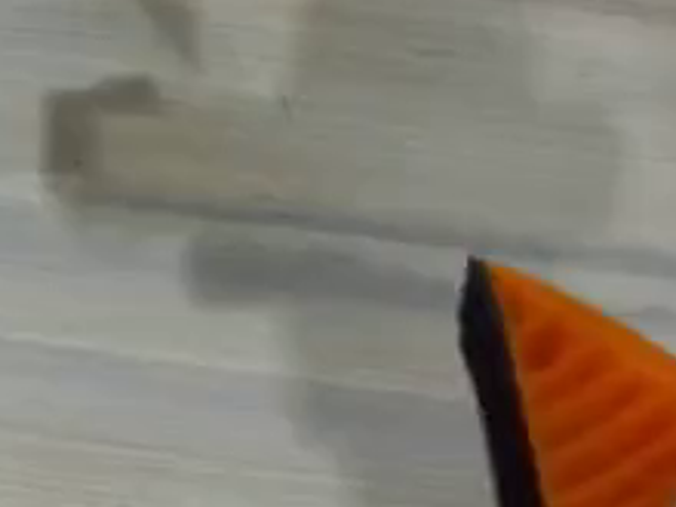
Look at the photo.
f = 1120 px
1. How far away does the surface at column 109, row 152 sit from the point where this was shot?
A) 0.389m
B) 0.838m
A
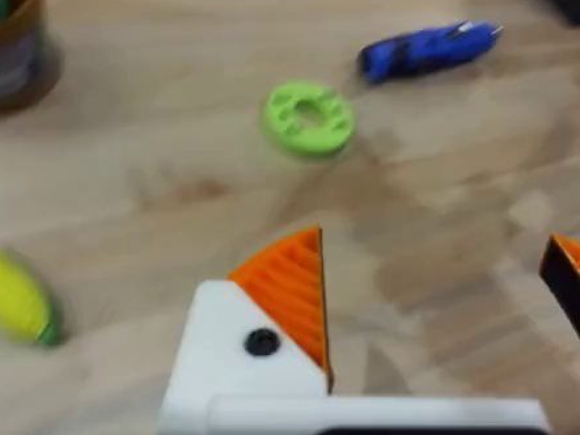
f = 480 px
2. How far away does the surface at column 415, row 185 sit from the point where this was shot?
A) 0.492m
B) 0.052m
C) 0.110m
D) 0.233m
A
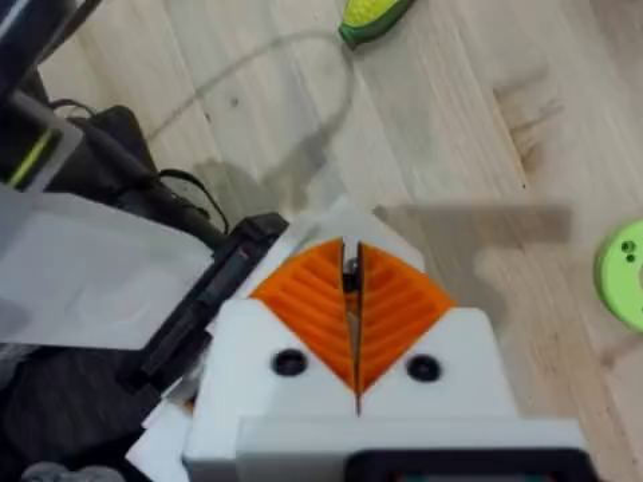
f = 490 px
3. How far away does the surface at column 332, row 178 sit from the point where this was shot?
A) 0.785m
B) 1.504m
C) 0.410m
C
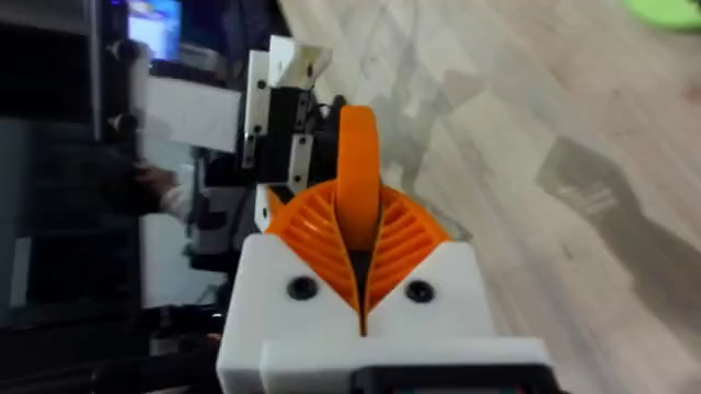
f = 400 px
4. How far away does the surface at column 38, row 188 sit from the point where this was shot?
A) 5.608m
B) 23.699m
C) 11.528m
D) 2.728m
D
